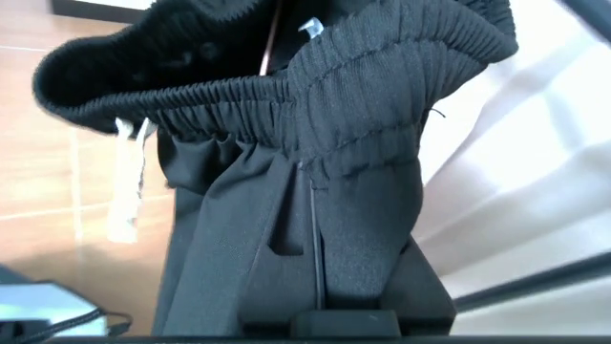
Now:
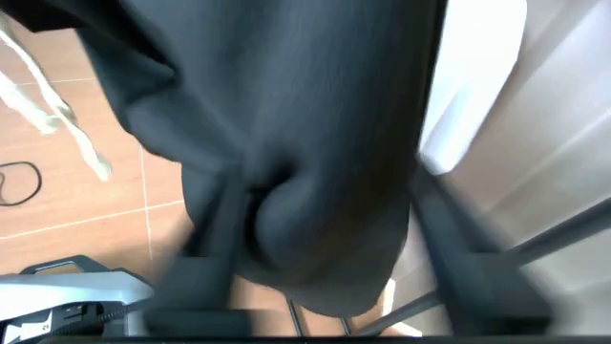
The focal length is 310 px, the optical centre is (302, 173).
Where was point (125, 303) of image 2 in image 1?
[52, 321]
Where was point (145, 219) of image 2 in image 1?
[73, 221]
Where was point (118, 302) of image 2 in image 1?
[45, 320]
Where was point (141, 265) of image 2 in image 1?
[68, 272]
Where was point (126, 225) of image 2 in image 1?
[49, 227]
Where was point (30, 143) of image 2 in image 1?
out of view
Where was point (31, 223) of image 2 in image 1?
out of view
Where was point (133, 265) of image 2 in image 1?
[58, 272]
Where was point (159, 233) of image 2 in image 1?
[92, 238]
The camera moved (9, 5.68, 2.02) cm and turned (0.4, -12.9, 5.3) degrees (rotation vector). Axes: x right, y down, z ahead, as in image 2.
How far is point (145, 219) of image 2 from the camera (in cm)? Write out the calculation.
Match in image 1: (73, 221)
Lens distortion: small
Without the rotation = (73, 221) rotated by (-0.4, 12.9, -5.3) degrees = (171, 233)
Disparity in x = 171 - 145 = 26 px
Pixels from centre = 171 - 302 = -131 px
Depth = (focal length * move right - pixels from centre * move ahead) / disparity = (310 * 9 - (-131) * 2.02) / 26 = (2790 - (-264.62)) / 26 = 3054.62 / 26 = 117.5 cm
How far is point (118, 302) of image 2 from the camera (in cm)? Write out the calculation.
Match in image 1: (45, 320)
Lens distortion: small
Without the rotation = (45, 320) rotated by (-0.4, 12.9, -5.3) degrees = (157, 320)
Disparity in x = 157 - 118 = 39 px
Pixels from centre = 157 - 302 = -145 px
Depth = (focal length * move right - pixels from centre * move ahead) / disparity = (310 * 9 - (-145) * 2.02) / 39 = (2790 - (-292.9)) / 39 = 3082.9 / 39 = 79.0 cm
